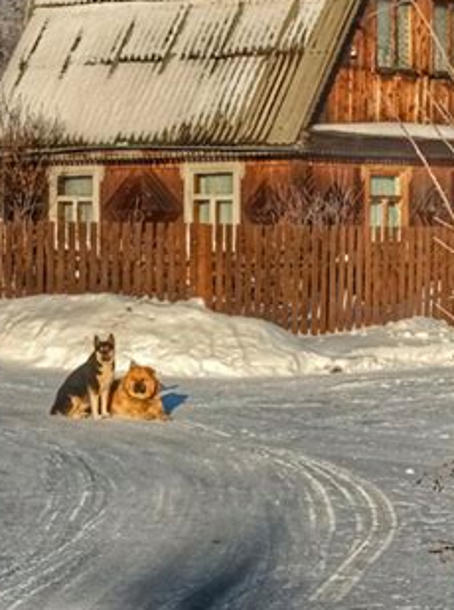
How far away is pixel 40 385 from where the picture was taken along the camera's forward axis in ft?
60.2

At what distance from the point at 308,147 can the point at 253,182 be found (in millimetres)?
1736

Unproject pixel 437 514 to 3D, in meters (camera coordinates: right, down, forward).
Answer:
(1.41, 1.40, 10.57)

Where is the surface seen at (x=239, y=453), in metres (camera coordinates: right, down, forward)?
(0.11, 1.25, 13.30)

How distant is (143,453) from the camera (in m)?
13.3

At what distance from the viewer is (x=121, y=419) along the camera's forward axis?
15.3 metres

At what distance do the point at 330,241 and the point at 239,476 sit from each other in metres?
12.8

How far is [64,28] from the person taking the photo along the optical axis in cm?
3439

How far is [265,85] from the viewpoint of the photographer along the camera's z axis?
29.8 meters

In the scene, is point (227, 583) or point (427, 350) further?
point (427, 350)

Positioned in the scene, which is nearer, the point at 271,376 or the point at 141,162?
the point at 271,376

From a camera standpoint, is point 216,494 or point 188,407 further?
point 188,407

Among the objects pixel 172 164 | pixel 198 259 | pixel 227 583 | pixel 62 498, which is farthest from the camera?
pixel 172 164

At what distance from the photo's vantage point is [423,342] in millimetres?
22974

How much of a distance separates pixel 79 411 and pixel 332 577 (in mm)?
7000

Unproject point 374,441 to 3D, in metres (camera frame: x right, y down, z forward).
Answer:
(1.31, 1.22, 14.08)

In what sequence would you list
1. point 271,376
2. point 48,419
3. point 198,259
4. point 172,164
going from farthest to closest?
point 172,164 > point 198,259 > point 271,376 > point 48,419

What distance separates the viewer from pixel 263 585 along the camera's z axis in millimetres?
8563

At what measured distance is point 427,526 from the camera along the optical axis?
10147 mm

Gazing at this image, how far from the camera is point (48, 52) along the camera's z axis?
3409 centimetres

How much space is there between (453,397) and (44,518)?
8053 millimetres

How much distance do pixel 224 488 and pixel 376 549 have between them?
228cm

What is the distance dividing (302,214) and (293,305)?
4.63 meters
